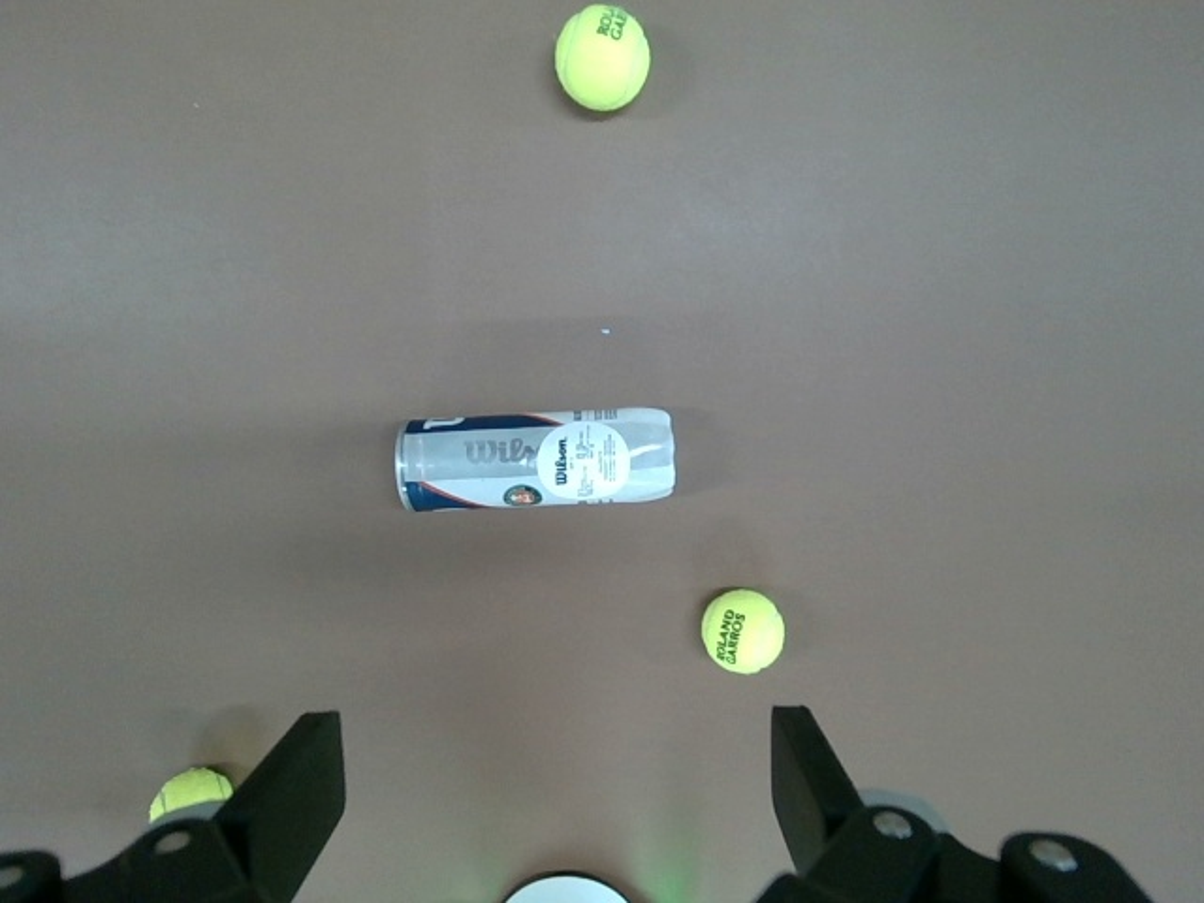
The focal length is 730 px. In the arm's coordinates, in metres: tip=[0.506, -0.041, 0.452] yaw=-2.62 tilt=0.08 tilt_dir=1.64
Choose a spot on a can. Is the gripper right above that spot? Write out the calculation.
Can: pixel (599, 456)
Spot straight below the gripper: (604, 436)
Error right in the image ~ -0.004 m
Error up in the image ~ -0.014 m
Image right, in the arm's axes = (cos(yaw), sin(yaw)) = (cos(-2.62), sin(-2.62)) = (-0.867, -0.498)
Image up, in the arm's axes = (-sin(yaw), cos(yaw)) = (0.498, -0.867)
Move = error right * image right + error up * image up = -0.004 * (-0.867, -0.498) + (-0.014) * (0.498, -0.867) = (-0.004, 0.014) m
New position = tip + move = (0.506, -0.041) + (-0.004, 0.014) = (0.502, -0.027) m
Length of the move = sqrt((-0.004)**2 + 0.014**2) = 0.015 m
Lined up (within 0.02 m)? 0.015 < 0.02, so yes
